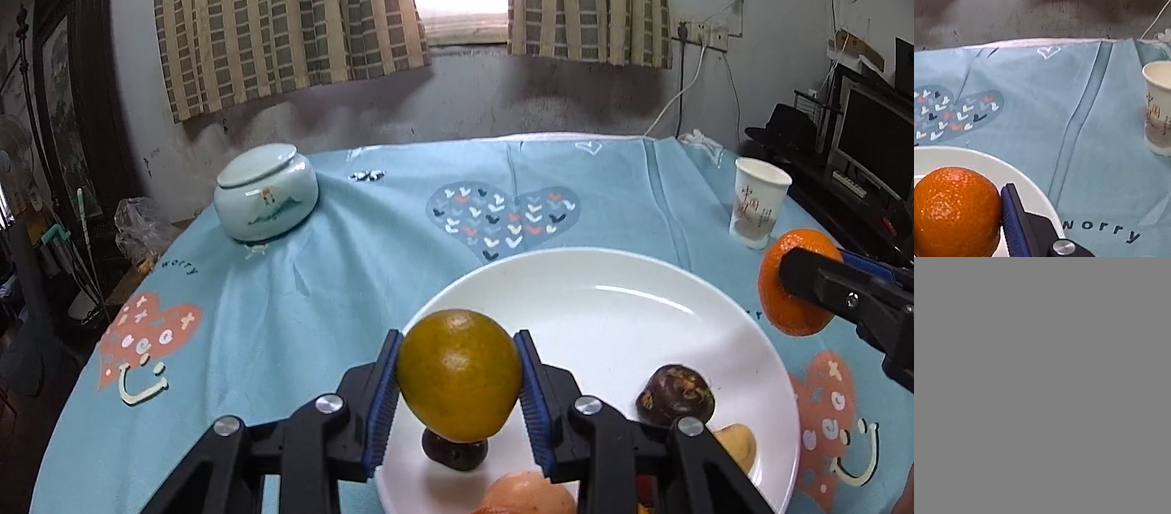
How far away does the surface at x=975, y=240 sit from the point where this was shot, in mm? Number only.
=> 100
I'd like to know the distance between the surface at x=943, y=145 and the surface at x=975, y=240. Give it in mm. Number only.
=> 262
Please tell me the depth of the surface at x=997, y=112 as seen from the camera. Give it in mm. Number only.
=> 382
Can you tell how far the surface at x=1045, y=202 is from the camera, in mm? Number only.
=> 230
